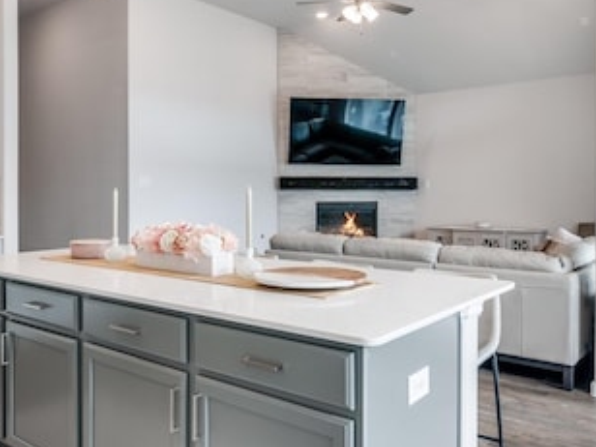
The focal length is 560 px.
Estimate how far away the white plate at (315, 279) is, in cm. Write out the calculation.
Edge pixels: (251, 277), (355, 286)
Physical size ~ 36.0 cm
Apparent size = sqrt((355 - 251)**2 + (286 - 277)**2) = 104 px
Depth = focal length * physical size / apparent size = 560 * 36.0 / 104 = 193.8 cm
